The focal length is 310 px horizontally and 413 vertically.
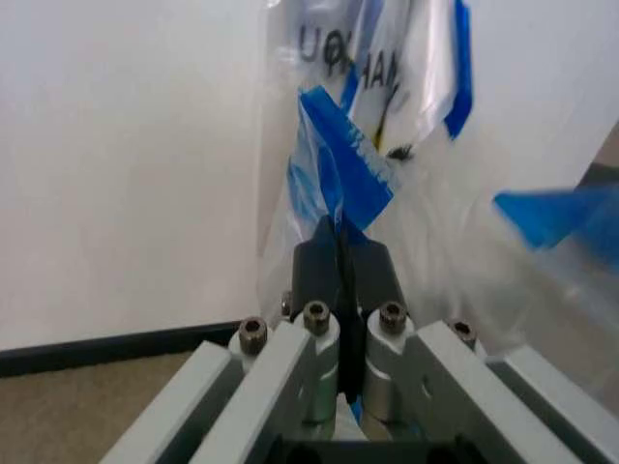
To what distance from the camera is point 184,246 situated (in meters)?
0.489

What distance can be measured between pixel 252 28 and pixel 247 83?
4.9cm

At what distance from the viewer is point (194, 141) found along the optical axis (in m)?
0.410

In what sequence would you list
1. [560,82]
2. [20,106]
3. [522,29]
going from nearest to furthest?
[20,106] → [522,29] → [560,82]

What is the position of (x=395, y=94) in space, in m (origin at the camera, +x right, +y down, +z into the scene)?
(0.099, -0.120, 0.365)

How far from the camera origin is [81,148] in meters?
0.381

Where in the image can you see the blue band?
(338,164)

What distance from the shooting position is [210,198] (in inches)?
18.01

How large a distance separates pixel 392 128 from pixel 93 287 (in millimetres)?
479

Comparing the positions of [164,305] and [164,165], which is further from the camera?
[164,305]

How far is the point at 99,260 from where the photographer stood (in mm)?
466

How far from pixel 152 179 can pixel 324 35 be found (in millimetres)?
264

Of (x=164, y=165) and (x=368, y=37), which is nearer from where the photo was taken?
(x=368, y=37)

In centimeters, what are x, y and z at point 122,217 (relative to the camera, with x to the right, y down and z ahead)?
(-26.4, -1.6, 44.0)

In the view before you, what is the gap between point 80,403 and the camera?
1.745 feet

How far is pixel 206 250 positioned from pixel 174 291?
0.285ft

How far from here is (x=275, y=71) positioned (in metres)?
0.373

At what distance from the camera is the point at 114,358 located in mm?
570
